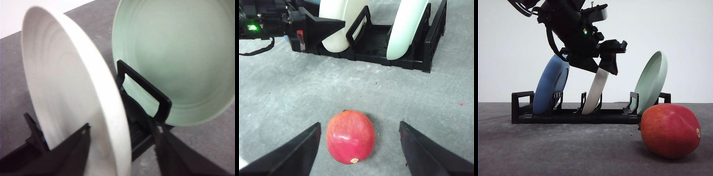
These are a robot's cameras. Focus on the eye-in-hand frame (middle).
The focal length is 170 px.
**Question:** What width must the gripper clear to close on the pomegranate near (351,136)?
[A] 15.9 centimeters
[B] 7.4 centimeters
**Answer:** B

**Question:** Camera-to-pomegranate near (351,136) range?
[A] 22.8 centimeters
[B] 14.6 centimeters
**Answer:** A

